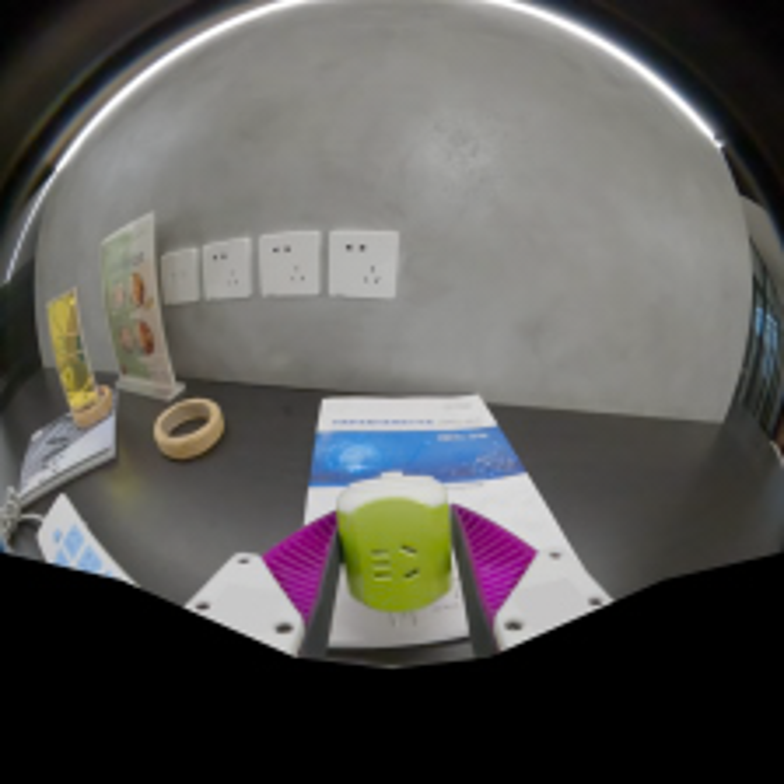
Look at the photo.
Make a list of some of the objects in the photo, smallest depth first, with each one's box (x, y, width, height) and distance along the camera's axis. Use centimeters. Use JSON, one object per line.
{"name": "beige tape roll", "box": [154, 399, 70, 59], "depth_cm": 30.3}
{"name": "blue and white booklet", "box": [304, 396, 277, 252], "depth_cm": 32.6}
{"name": "white wall outlet", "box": [329, 231, 70, 67], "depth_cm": 35.9}
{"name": "white wall outlet", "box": [259, 231, 63, 67], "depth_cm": 36.0}
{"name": "white wall outlet", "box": [203, 238, 49, 63], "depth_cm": 36.5}
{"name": "white wall outlet", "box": [161, 248, 39, 56], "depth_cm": 37.0}

